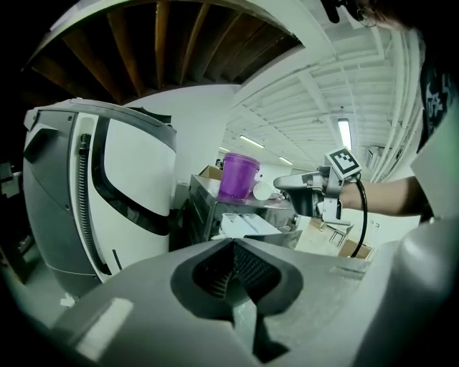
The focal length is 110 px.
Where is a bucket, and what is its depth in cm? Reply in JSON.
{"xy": [238, 176], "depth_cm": 42.8}
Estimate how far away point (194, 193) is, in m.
0.551
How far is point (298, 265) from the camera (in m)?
0.054
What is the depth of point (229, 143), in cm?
495.1
